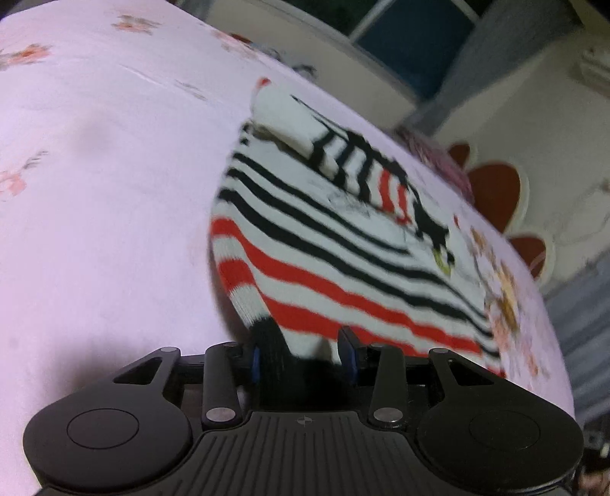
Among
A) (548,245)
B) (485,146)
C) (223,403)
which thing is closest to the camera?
(223,403)

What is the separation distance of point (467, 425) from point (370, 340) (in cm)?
15.4

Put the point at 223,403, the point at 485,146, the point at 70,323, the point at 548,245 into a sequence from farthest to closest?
the point at 485,146 > the point at 548,245 > the point at 70,323 > the point at 223,403

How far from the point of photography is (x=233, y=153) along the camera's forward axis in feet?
0.78

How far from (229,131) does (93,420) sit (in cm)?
27.2

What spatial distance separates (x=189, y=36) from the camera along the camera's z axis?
1.253 feet

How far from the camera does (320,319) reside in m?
0.19

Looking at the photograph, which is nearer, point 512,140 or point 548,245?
point 548,245

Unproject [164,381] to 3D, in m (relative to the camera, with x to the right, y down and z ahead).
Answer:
(-0.041, 0.034, 0.071)

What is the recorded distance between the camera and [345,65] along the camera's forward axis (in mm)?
1659

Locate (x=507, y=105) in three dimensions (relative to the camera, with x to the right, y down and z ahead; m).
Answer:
(1.649, -1.293, 1.611)

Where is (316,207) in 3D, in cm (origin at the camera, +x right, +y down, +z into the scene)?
(1.1, -5.4, 26.7)

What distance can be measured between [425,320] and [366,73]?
2058 millimetres

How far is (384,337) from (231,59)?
1.717 feet

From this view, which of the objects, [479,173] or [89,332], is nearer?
[89,332]

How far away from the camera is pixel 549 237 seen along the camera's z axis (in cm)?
106.7

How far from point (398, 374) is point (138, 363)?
0.09 m

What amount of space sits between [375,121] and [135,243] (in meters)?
2.22

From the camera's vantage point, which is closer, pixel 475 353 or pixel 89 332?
pixel 89 332

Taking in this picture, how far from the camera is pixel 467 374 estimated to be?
0.254 feet

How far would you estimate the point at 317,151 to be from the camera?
31.3cm

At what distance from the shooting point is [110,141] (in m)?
0.16

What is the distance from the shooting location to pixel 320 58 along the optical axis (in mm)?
1623
